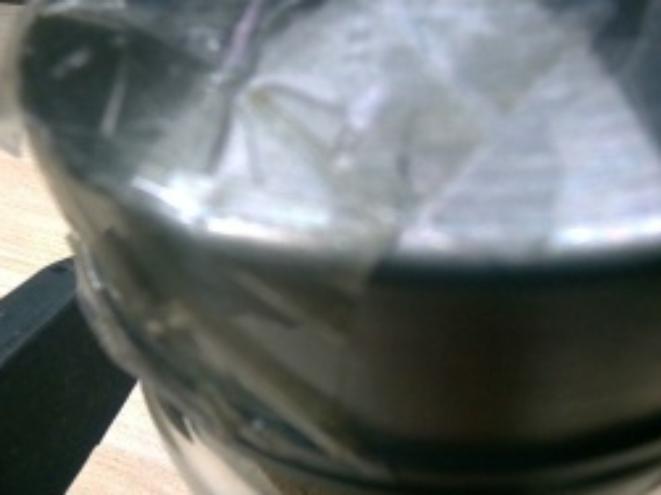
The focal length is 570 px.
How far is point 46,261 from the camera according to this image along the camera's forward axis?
0.186m

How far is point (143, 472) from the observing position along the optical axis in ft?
0.446

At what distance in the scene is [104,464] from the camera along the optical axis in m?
0.138

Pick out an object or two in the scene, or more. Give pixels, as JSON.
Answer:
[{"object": "tape-wrapped shaker jar", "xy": [414, 240]}]

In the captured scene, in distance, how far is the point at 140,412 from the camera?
0.146 m
